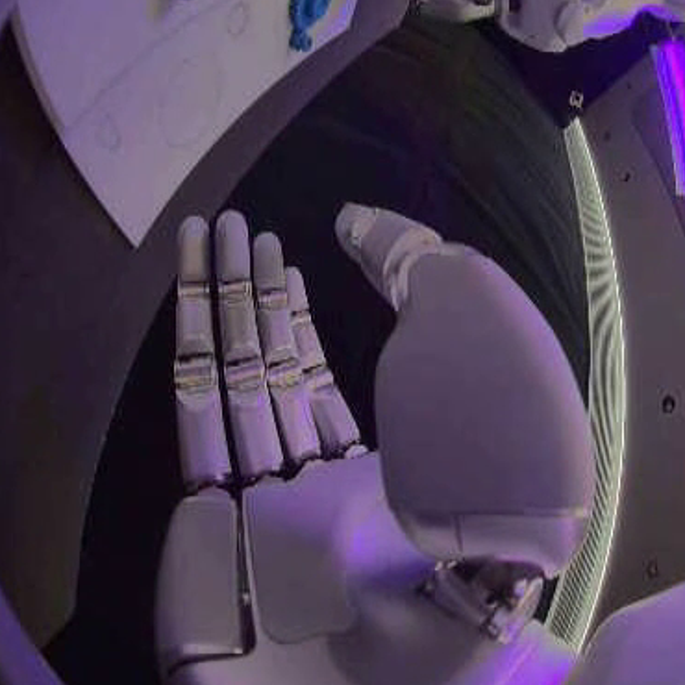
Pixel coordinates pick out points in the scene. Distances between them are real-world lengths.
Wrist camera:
direct distance point (304,74)–point (163,195)	26 cm
spatial distance point (145,324) to point (152,286)	4 cm
distance between point (169,104) and point (493,228)	115 cm
point (152,286) observed depth	22 cm
measured depth of point (304,74)	28 cm
lens-to-point (493,228) distance	92 cm
range to point (163,195)	17 cm
distant one of point (511,137), point (145,324)	Point (511,137)
